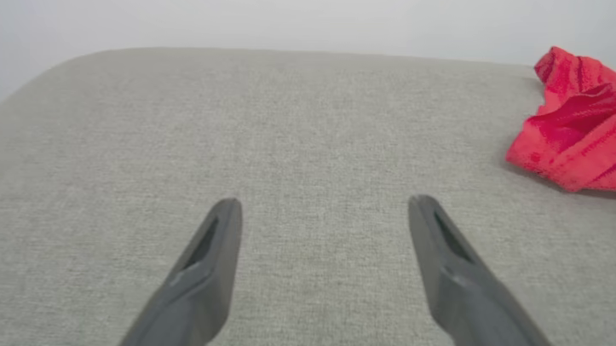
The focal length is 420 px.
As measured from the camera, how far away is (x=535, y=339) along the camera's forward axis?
0.214 feet

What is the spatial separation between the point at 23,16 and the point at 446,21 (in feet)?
1.915

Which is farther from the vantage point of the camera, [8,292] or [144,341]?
[8,292]

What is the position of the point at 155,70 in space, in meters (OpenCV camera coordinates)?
(-0.153, -0.103, 0.424)

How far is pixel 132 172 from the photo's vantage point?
0.292 metres

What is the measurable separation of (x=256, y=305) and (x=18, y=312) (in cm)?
11.8

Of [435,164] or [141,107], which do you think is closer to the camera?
[435,164]

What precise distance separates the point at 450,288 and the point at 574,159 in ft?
0.728

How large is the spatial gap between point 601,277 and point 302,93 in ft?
0.831

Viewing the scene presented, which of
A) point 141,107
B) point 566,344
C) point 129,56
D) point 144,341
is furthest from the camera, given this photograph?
point 129,56

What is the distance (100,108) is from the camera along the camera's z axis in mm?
365

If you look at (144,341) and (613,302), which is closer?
(144,341)

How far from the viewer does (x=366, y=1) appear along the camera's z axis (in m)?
0.544

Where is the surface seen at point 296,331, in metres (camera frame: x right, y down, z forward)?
(-0.005, 0.073, 0.201)

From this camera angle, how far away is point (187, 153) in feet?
0.995

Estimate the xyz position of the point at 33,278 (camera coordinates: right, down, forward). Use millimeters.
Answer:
(-145, 55, 230)

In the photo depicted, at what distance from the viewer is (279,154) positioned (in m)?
0.298

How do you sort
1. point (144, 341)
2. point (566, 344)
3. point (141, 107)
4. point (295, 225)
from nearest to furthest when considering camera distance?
point (144, 341), point (566, 344), point (295, 225), point (141, 107)

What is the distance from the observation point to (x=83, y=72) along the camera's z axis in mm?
433

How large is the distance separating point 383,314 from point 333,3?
1.480ft

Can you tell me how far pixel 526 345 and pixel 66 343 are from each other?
207 mm

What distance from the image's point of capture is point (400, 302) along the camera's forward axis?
20.9 centimetres

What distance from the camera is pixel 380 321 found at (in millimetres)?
202
